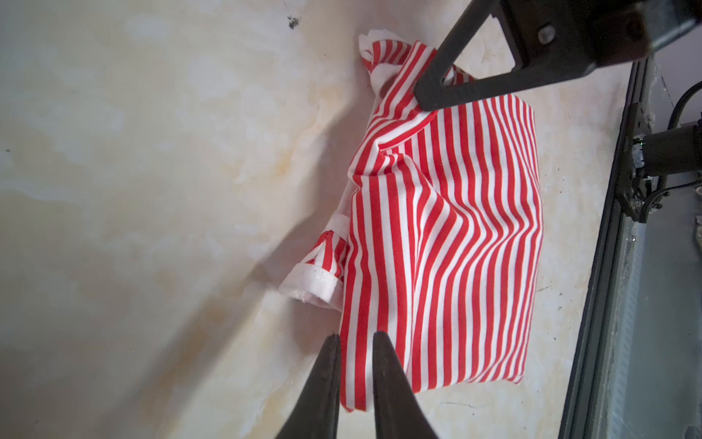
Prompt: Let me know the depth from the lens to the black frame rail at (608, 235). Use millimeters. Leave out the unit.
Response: 346

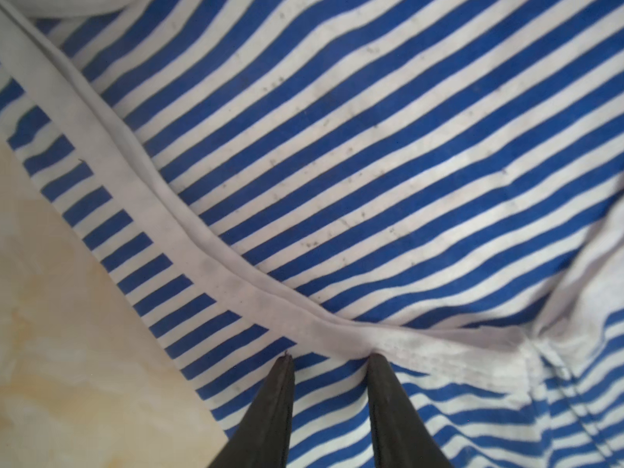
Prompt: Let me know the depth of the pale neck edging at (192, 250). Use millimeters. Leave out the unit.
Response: 94

